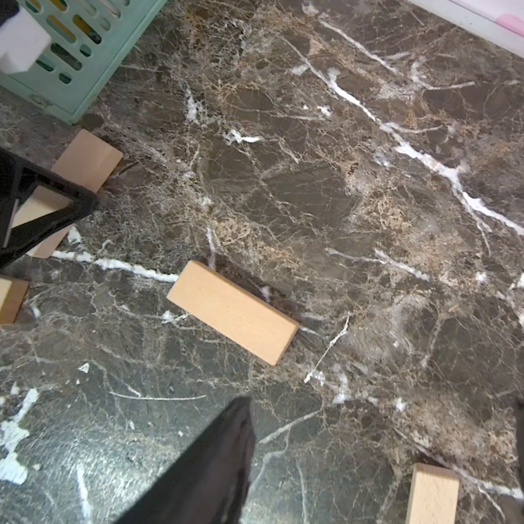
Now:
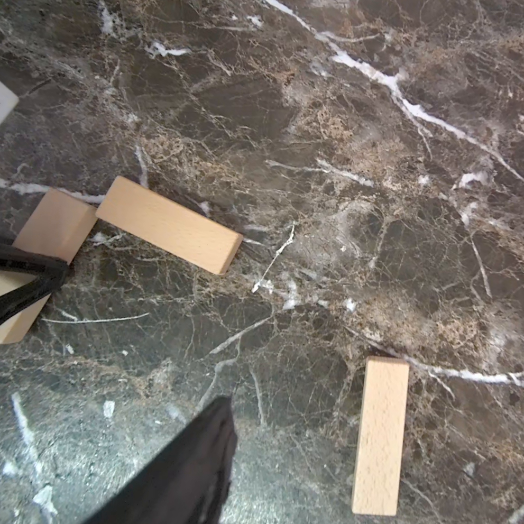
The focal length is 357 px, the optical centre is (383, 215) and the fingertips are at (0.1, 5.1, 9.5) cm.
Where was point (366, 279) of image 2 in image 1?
[418, 378]
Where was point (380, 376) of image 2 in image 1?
[428, 485]
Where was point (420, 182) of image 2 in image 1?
[477, 279]
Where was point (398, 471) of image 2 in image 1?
out of view
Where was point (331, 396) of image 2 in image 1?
[376, 502]
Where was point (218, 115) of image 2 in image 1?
[284, 201]
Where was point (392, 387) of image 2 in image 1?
[440, 499]
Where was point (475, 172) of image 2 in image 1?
out of view
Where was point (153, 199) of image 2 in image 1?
[220, 285]
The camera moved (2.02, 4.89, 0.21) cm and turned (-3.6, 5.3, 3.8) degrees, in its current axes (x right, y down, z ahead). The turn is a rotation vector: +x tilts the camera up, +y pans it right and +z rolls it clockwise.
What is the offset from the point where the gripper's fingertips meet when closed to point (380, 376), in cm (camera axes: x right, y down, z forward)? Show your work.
Match in image 1: (428, 485)
Lens distortion: small
Without the rotation = (428, 485) rotated by (3.6, -5.3, -3.8) degrees = (410, 447)
Disparity in y = 447 - 376 = 71 px
Pixels from centre = 447 - 215 = 232 px
Depth = (focal length * move down - pixels from centre * move ahead) / disparity = (357 * 4.89 - 232 * 0.21) / 71 = (1745.73 - 48.72) / 71 = 1697.01 / 71 = 23.9 cm
Right of the camera ≈ -0.2 cm
Down from the camera ≈ 10.1 cm
From the fingertips = (right, down, depth) - fingertips = (-0.2, 10.1, 23.9) - (0.1, 5.1, 9.5) = (-0.3, 5.0, 14.4) cm
Would the fingertips close on that exact spot? no
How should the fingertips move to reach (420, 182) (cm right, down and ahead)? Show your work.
Match in image 1: (477, 279)
Lens distortion: small, but non-square pixels can throw off triangulation
Estimated depth ≈ 28.3 cm
Right of the camera ≈ 2.9 cm
Down from the camera ≈ -2.4 cm
From the fingertips = (right, down, depth) - fingertips = (2.9, -2.4, 28.3) - (0.1, 5.1, 9.5) = (2.8, -7.5, 18.8) cm
Would the fingertips close on that exact spot? no
